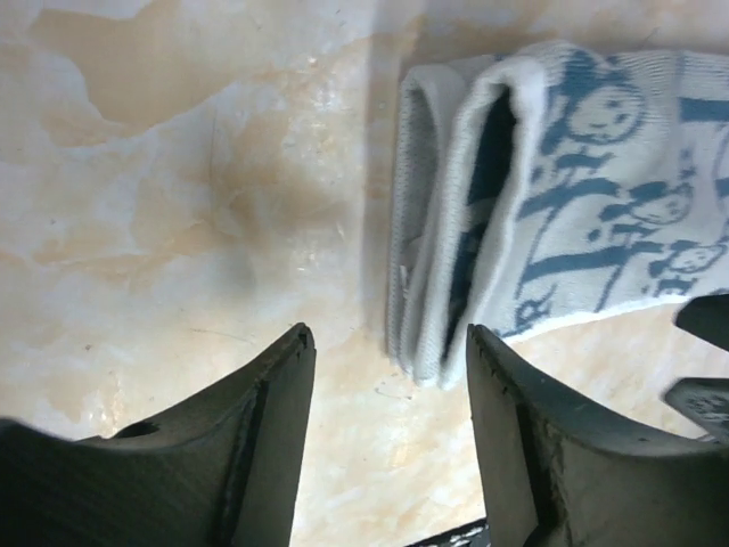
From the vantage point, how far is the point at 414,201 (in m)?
0.17

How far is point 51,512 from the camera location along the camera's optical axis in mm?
40

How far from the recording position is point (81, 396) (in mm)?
155

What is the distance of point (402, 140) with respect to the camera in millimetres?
161

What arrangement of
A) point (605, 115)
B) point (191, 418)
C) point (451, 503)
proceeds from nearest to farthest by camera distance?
point (191, 418), point (605, 115), point (451, 503)

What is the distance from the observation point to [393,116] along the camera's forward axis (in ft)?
0.52

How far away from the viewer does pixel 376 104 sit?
0.15 m

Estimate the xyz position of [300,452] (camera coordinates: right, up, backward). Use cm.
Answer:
(-1.6, -4.6, -12.7)

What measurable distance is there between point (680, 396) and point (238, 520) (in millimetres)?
137

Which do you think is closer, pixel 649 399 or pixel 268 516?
pixel 268 516

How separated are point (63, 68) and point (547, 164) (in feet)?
0.45

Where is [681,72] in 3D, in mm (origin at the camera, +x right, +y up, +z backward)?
(115, 73, -171)

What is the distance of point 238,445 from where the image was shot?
76 mm

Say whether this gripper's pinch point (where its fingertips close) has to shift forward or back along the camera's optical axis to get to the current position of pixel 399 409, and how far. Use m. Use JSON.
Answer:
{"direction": "forward", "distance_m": 0.079}

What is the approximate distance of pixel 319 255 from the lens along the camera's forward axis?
17.0cm

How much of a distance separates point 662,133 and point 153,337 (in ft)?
0.60

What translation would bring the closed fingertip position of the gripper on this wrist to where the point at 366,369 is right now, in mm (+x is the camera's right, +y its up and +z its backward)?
(-7, -21, -57)

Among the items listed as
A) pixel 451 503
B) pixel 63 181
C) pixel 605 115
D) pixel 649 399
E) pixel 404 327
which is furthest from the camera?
pixel 649 399

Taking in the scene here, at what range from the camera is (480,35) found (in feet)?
0.52

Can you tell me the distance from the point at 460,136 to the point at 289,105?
50mm

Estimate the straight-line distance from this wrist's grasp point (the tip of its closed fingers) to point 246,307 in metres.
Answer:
0.05

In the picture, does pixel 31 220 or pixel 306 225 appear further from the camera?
pixel 306 225

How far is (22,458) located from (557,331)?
256 millimetres

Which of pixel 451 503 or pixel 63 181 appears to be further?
pixel 451 503

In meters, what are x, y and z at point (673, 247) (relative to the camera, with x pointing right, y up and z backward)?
(0.148, 0.012, -0.227)

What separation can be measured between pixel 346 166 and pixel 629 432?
0.12 m

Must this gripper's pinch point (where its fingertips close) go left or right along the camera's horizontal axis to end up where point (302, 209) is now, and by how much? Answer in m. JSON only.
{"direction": "left", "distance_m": 0.028}
